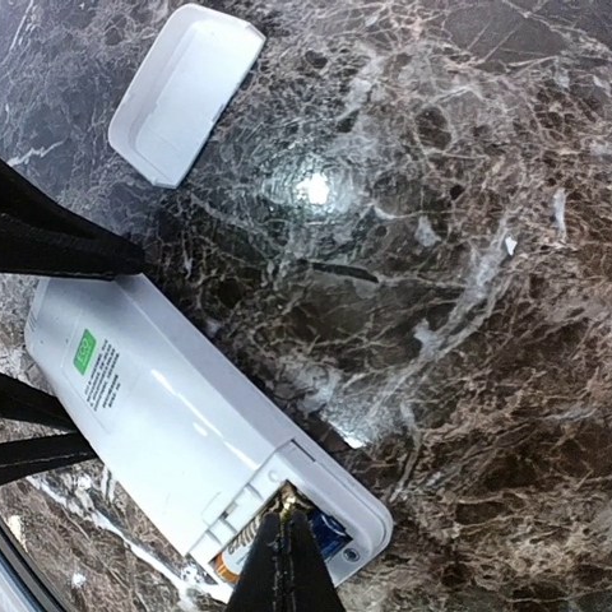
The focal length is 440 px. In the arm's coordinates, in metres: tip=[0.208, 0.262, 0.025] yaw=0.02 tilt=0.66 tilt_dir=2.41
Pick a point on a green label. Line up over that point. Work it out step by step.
Green label: pixel (83, 356)
Where the gripper would land: (316, 501)
Gap right in the picture ≈ -0.071 m
Gap up in the picture ≈ 0.036 m
Picture right, in the arm's axes = (cos(yaw), sin(yaw)) = (cos(0.02), sin(0.02)) = (1.000, 0.020)
Picture up, in the arm's axes = (-sin(yaw), cos(yaw)) = (-0.020, 1.000)
Move = gap right · picture right + gap up · picture up = -0.071 · (1.000, 0.020) + 0.036 · (-0.020, 1.000) = (-0.072, 0.035) m
Target = tip + move = (0.208, 0.262) + (-0.072, 0.035) = (0.136, 0.297) m
Distance to move = √((-0.072)² + 0.035²) = 0.080 m
Already lined up (within 0.02 m)? 0.080 ≥ 0.02, so no
